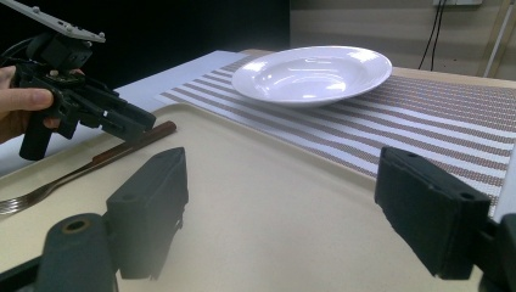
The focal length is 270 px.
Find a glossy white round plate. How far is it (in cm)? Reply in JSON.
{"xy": [313, 73], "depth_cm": 41.2}
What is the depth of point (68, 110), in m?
0.258
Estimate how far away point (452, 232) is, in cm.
6.4
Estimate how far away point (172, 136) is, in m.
0.322
